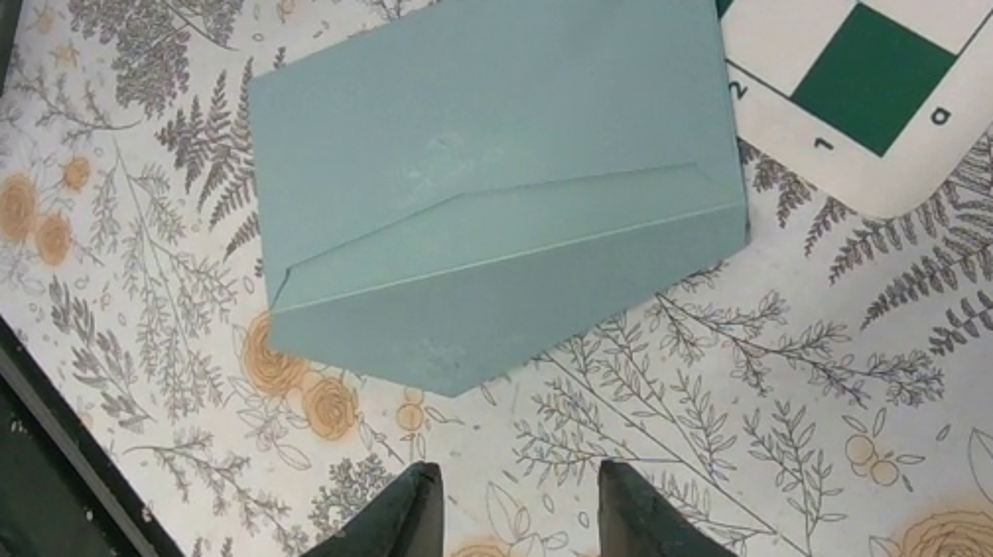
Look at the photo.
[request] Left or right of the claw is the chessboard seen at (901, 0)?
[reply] Right
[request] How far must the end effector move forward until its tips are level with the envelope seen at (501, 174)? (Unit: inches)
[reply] Approximately 7.7 inches
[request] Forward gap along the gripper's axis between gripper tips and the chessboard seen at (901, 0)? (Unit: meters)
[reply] Approximately 0.183 meters
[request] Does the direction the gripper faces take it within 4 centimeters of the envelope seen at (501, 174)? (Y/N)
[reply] N
